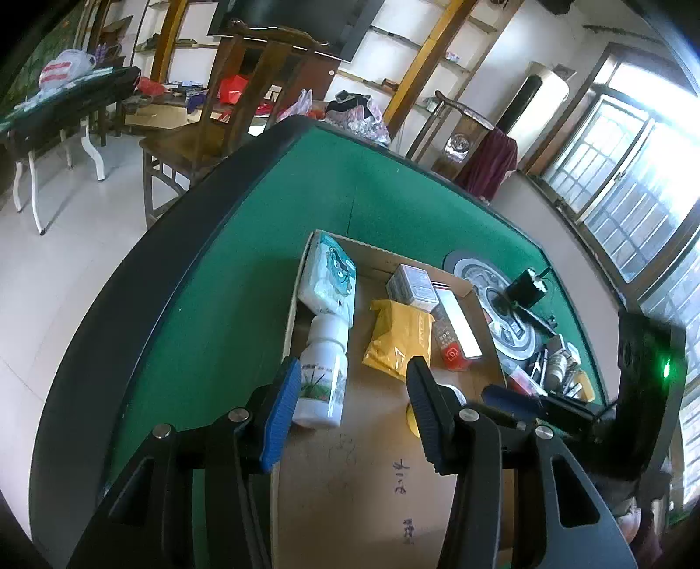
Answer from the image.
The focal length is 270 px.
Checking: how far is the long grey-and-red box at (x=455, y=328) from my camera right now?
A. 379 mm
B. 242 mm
B. 242 mm
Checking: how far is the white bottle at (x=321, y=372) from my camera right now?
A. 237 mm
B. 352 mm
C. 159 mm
C. 159 mm
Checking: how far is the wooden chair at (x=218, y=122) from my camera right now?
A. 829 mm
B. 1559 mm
A. 829 mm
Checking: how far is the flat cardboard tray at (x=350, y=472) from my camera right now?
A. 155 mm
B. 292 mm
A. 155 mm
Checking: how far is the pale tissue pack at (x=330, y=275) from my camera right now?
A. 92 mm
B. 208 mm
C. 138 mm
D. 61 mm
B. 208 mm
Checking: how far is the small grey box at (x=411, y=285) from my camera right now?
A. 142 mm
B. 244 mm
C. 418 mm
B. 244 mm
